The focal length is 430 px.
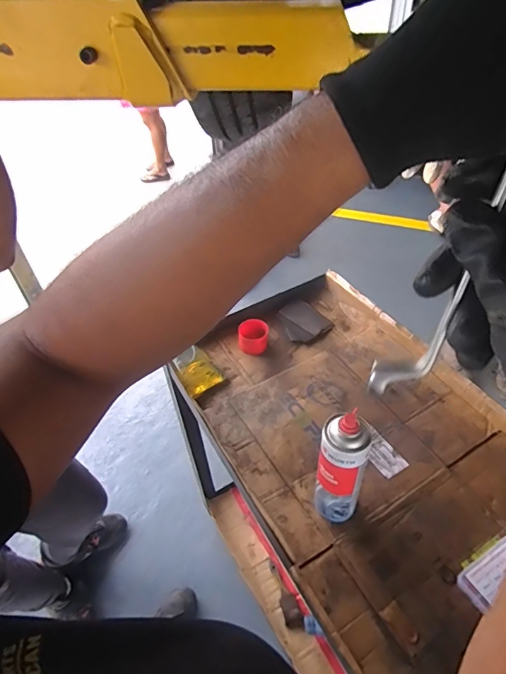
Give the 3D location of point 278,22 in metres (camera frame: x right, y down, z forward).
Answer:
(0.021, -0.268, 0.365)

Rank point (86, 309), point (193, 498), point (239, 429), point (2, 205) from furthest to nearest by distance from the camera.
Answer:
point (193, 498), point (239, 429), point (2, 205), point (86, 309)

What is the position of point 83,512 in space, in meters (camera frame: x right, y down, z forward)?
(-0.422, 0.436, 1.066)

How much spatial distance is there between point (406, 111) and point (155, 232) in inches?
5.25

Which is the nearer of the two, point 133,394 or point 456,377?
point 456,377

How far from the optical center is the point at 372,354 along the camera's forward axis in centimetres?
91.1

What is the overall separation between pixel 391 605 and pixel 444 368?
428 millimetres

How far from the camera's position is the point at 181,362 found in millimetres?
886

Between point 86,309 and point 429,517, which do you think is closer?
point 86,309

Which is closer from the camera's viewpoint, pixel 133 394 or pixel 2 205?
pixel 2 205

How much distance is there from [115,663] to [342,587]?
0.427 m

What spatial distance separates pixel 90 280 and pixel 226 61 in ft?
0.853

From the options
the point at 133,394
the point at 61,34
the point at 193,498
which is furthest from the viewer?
the point at 133,394

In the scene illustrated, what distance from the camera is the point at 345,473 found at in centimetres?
57.8

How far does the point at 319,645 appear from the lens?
1173 mm

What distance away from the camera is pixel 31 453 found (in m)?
0.242

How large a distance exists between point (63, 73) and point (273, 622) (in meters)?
1.363

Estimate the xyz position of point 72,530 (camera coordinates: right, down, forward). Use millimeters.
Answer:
(-468, 501, 1113)

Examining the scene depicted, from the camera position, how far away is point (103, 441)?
66.51 inches

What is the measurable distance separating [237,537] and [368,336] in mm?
828

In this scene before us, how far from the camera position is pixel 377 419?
785 mm

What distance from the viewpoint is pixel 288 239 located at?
22.2 cm

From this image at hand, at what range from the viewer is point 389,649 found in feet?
1.832
